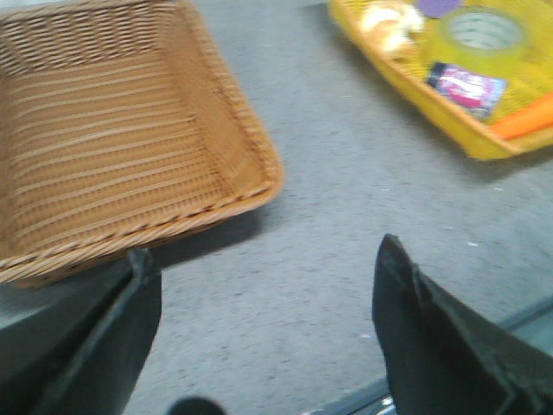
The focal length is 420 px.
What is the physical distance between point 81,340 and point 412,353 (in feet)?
0.21

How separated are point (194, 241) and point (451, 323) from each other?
0.30 metres

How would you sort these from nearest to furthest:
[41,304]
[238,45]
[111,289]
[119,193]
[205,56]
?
[111,289], [41,304], [119,193], [205,56], [238,45]

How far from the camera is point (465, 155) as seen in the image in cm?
45.6

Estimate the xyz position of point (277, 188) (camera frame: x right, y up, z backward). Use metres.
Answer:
(0.000, 0.000, -0.323)

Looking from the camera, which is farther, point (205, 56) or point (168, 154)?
point (205, 56)

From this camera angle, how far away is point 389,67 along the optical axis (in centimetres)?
46.7

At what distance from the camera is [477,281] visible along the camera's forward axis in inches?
13.97

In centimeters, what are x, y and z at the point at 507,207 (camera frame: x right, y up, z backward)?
(22.2, -1.9, -41.1)

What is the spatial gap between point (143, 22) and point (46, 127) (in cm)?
17.3

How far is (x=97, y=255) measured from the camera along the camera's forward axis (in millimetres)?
279

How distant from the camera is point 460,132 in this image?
1.370ft

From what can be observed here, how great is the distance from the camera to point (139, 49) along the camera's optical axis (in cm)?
51.9

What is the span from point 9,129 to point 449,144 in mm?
454

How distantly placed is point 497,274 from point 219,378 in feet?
0.79

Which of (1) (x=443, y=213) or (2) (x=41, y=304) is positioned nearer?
(2) (x=41, y=304)

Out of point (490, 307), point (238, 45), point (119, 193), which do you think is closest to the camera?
point (490, 307)

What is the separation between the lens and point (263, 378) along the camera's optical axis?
0.961ft

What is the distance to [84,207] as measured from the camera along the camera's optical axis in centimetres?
36.2

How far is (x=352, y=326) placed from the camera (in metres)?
0.32

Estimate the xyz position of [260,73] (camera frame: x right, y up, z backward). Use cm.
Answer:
(-2.1, 14.5, -53.7)

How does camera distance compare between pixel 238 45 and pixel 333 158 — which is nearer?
pixel 333 158

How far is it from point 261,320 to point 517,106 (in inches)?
16.00
